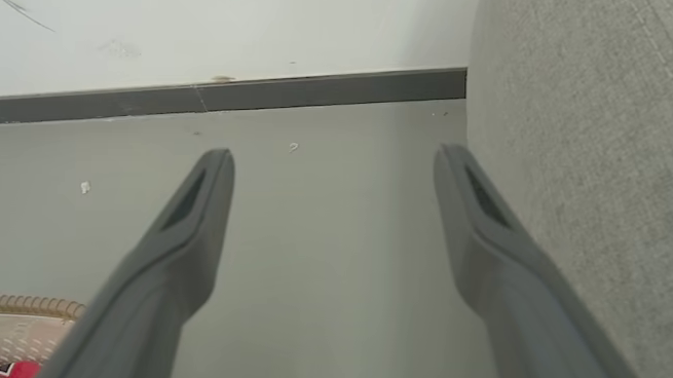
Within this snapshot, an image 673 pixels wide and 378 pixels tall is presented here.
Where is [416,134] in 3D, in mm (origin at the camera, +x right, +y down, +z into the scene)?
(90, -63, 568)

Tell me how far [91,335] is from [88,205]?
0.561 meters

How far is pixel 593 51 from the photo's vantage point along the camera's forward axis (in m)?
0.183

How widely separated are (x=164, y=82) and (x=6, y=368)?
34.0 centimetres

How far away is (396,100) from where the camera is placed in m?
0.592

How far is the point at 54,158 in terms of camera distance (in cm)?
62.1

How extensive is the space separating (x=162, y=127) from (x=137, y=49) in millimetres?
109

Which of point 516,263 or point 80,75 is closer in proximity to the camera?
point 516,263

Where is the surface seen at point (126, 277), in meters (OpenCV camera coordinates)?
(-0.032, 0.013, 0.078)

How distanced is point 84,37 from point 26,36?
7.1 centimetres

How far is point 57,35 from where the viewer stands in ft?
1.764

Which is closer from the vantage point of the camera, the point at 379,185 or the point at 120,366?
the point at 120,366

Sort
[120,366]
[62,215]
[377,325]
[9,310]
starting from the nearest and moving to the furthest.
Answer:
[120,366], [9,310], [377,325], [62,215]

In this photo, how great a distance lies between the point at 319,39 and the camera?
52.2 cm

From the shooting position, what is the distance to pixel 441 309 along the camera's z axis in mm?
460

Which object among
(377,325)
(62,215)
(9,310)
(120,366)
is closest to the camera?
(120,366)

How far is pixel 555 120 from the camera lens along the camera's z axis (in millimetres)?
200

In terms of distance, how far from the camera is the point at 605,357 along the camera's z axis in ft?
0.225

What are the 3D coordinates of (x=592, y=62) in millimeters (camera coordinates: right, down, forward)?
(92, -46, 183)

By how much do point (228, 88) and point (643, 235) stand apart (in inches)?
20.06

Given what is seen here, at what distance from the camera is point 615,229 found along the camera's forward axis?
0.527 feet

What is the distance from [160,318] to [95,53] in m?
0.572

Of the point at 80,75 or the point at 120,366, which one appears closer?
the point at 120,366
